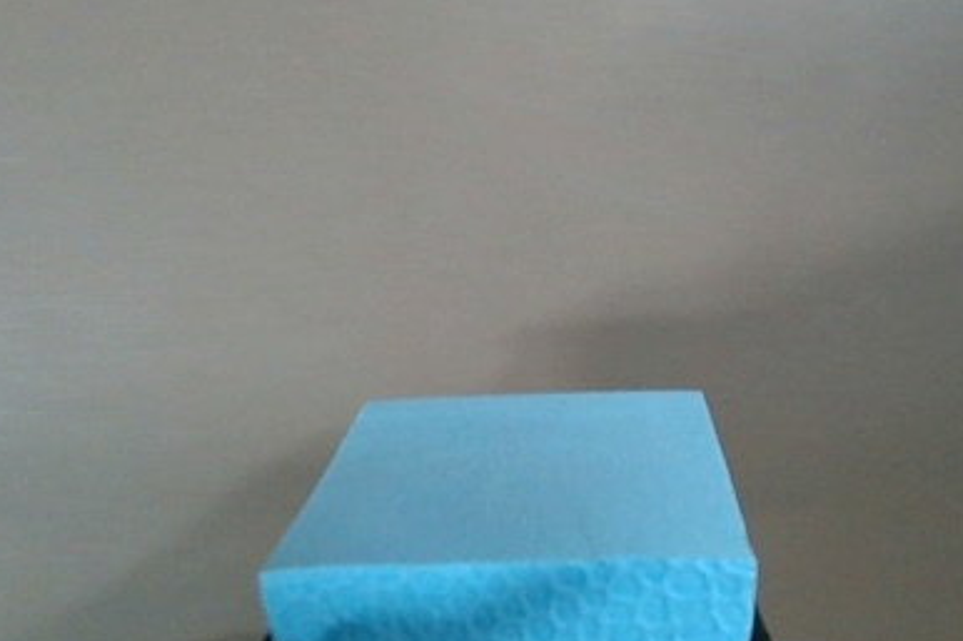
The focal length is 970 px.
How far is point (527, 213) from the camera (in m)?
0.23
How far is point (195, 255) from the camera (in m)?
0.22
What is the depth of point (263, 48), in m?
0.22
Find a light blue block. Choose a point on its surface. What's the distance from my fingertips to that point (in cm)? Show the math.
Where the fingertips would meet: at (533, 630), depth ≈ 16.4 cm
Light blue block: at (512, 584), depth ≈ 11.6 cm
Forward = object depth - fingertip depth = 11.6 - 16.4 = -4.8 cm
Right of the fingertips ≈ 0.1 cm
Down from the fingertips ≈ -2.4 cm
Straight-line distance = √(forward² + right² + down²) = √((-4.8)² + 0.1² + (-2.4)²) = 5.4 cm
